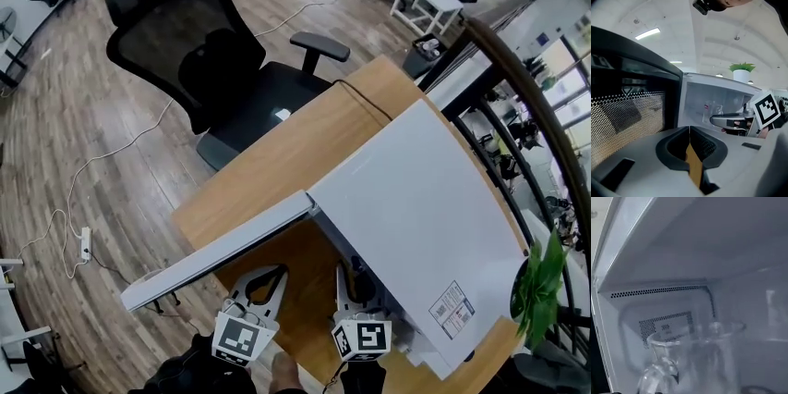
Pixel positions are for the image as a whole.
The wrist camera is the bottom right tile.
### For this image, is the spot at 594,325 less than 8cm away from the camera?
no

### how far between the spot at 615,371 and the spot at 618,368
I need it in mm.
6mm

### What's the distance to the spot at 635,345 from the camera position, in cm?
20cm

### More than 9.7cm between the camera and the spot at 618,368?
yes

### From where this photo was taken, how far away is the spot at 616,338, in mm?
178mm

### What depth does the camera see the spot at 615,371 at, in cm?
16cm

